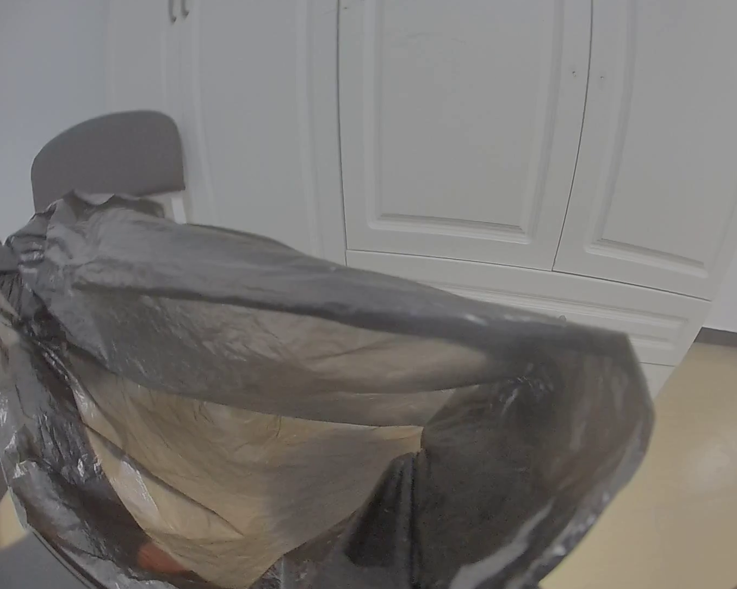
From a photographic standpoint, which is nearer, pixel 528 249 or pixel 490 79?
pixel 490 79

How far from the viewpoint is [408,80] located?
383 mm

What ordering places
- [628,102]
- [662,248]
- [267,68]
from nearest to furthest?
[628,102]
[662,248]
[267,68]

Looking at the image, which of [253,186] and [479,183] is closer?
[479,183]

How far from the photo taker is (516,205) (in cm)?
41.9

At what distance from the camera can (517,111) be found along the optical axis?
35.0cm

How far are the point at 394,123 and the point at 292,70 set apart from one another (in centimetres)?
21.6

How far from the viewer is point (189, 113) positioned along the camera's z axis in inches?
20.77

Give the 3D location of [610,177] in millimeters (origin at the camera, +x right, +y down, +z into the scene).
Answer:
(382, -199, 336)

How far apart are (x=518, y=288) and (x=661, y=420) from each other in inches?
28.47

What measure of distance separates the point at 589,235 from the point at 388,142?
0.38 meters

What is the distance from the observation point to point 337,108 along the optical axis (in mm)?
440

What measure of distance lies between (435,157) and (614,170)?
0.30 m

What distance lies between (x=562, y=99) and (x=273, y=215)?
568mm

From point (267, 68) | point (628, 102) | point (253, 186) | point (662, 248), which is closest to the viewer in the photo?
point (628, 102)

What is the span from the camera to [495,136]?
380 millimetres

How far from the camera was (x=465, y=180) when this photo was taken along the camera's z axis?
0.43 meters

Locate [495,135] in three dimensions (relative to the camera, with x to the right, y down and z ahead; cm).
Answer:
(18.9, -25.4, 38.0)

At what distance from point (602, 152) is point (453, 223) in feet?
0.92

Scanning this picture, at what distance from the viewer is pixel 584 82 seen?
0.29 m

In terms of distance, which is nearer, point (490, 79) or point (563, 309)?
point (490, 79)

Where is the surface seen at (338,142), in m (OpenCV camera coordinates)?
(-0.058, -0.267, 0.468)

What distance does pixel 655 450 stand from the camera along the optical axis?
454 millimetres
